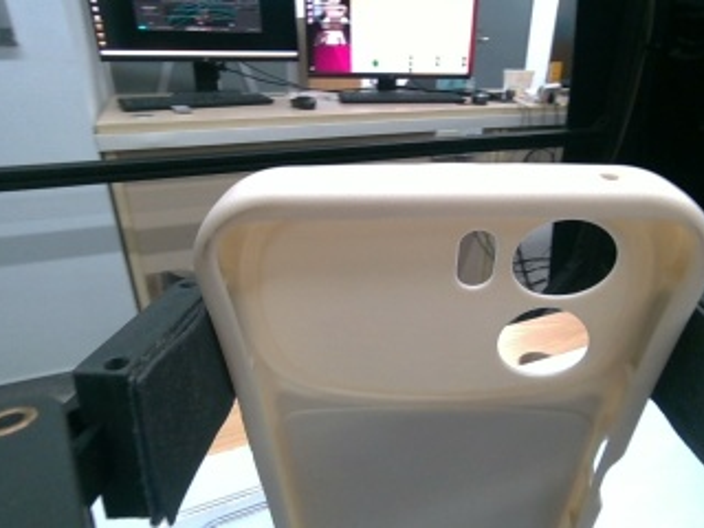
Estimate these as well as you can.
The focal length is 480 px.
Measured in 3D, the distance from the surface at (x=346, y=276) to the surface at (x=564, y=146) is 4.5 ft.
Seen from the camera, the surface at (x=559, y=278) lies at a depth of 5.1 ft.
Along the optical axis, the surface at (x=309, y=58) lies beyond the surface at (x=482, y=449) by 5.2 ft.
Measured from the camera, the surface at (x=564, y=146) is 4.2 ft away.
